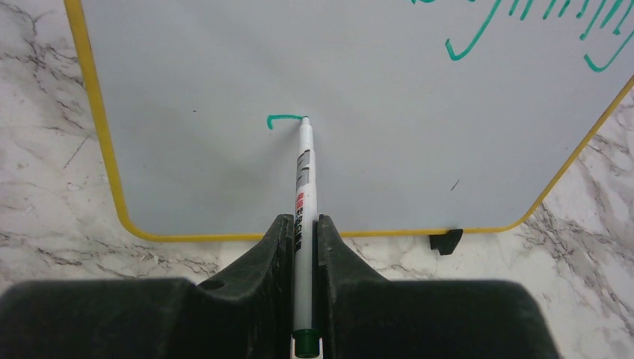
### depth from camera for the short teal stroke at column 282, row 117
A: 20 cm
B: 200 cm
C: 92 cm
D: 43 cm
A

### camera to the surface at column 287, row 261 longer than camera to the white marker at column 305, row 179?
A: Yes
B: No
B

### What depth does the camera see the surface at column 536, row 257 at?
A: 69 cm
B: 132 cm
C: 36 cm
C

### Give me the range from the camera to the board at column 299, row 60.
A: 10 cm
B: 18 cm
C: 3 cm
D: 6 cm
B

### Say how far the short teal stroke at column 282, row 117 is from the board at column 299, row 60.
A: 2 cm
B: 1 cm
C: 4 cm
C

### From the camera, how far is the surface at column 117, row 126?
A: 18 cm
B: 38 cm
A

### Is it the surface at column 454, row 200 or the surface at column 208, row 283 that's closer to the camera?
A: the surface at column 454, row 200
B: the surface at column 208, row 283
B

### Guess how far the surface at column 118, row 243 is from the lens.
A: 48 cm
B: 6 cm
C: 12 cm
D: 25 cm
D

